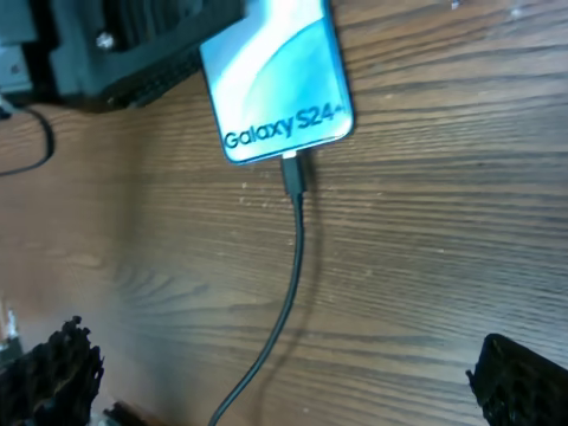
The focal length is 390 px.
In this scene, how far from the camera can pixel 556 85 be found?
0.136m

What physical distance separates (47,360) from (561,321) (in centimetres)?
17.9

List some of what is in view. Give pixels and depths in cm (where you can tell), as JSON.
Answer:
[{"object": "phone", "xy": [272, 82], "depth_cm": 20.5}, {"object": "cable", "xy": [276, 333]}]

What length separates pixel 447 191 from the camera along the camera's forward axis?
0.171 metres

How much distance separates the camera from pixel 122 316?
0.426m

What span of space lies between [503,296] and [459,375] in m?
0.051

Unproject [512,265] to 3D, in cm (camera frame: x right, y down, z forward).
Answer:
(9.8, 2.2, 16.1)

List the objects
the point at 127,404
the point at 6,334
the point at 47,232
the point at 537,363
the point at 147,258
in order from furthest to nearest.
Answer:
the point at 6,334
the point at 47,232
the point at 127,404
the point at 147,258
the point at 537,363

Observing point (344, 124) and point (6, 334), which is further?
point (6, 334)

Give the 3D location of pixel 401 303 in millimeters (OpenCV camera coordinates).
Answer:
(62, 47, 200)

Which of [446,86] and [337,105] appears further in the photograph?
[337,105]

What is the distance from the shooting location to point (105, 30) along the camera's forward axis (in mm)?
169

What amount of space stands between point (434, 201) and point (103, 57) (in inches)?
6.37

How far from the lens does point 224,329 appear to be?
0.308 meters

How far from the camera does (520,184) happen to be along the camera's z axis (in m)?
0.152

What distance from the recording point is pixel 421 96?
168mm

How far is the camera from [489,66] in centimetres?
14.9

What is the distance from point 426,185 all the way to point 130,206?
273mm
